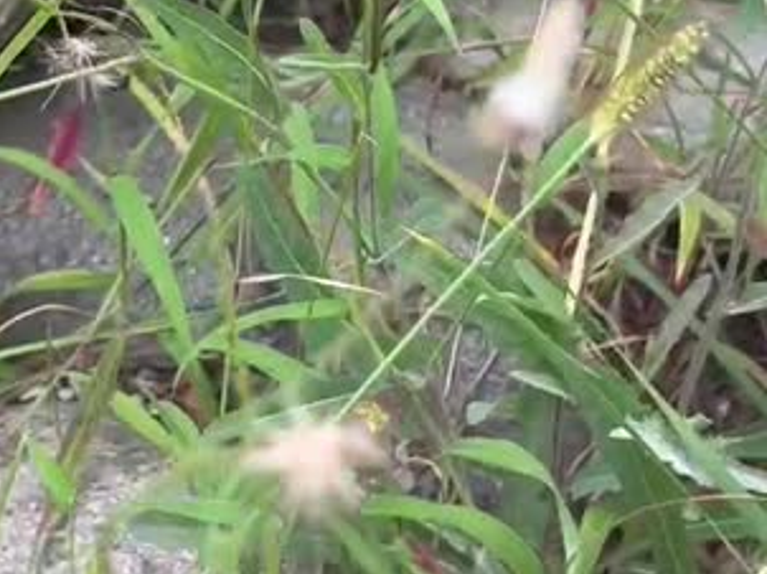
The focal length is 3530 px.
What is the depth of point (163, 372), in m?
1.00
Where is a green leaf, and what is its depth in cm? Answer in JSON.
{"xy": [153, 257], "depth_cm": 91.0}
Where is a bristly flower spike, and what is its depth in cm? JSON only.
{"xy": [646, 82], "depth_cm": 78.4}
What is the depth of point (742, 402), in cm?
94.5
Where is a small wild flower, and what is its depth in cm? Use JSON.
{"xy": [537, 85], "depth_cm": 74.0}
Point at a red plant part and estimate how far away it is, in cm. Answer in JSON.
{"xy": [59, 153], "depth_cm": 103.0}
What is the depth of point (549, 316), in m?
0.87
